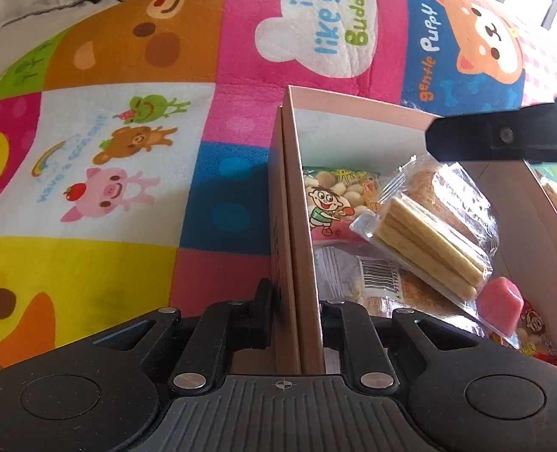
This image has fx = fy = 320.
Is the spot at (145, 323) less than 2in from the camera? no
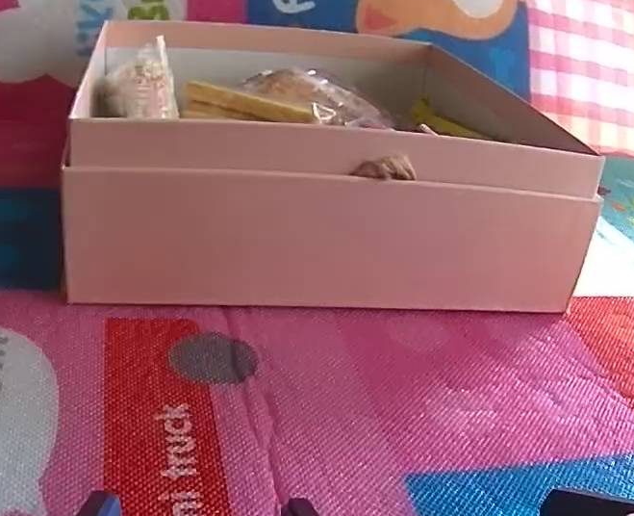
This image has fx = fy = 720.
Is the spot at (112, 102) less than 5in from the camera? no
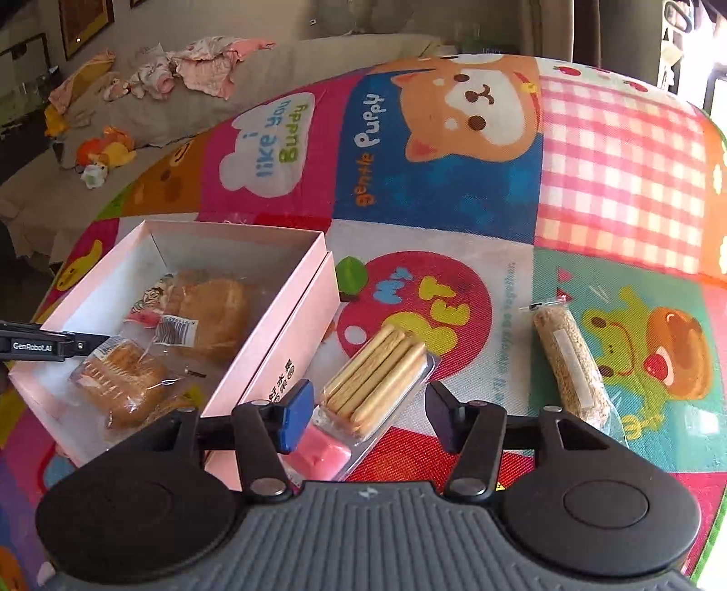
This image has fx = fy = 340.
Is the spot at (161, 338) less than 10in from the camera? yes
